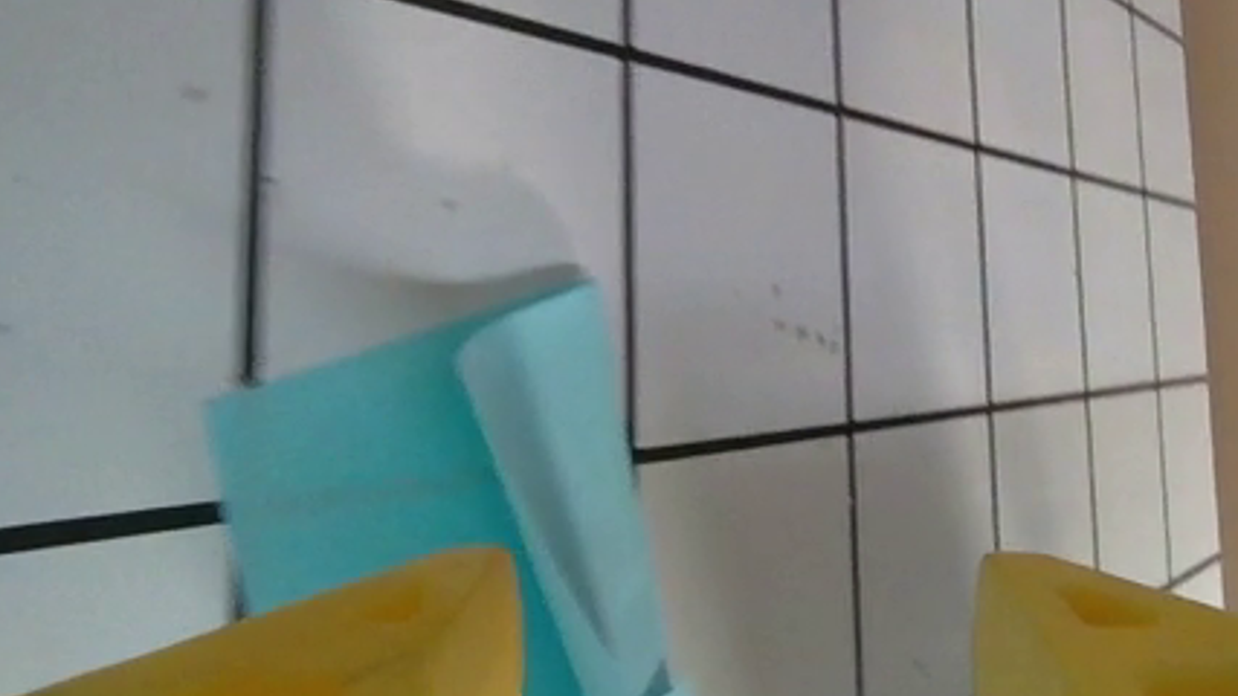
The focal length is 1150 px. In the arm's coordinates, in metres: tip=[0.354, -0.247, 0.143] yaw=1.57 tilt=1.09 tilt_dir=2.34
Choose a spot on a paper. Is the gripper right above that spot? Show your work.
Paper: pixel (471, 430)
Spot straight below the gripper: (24, 521)
Offset right in the image ~ 0.085 m
Offset up in the image ~ 0.014 m
Image right, in the arm's axes = (cos(yaw), sin(yaw)) = (cos(1.57), sin(1.57)) = (0.001, 1.000)
Image up, in the arm's axes = (-sin(yaw), cos(yaw)) = (-1.000, 0.001)
Move = offset right * image right + offset up * image up = 0.085 * (0.001, 1.000) + 0.014 * (-1.000, 0.001) = (-0.014, 0.085) m
Target = tip + move = (0.354, -0.247) + (-0.014, 0.085) = (0.340, -0.162) m
Length of the move = sqrt((-0.014)**2 + 0.085**2) = 0.086 m
Lined up (within 0.02 m)? 0.086 >= 0.02, so no
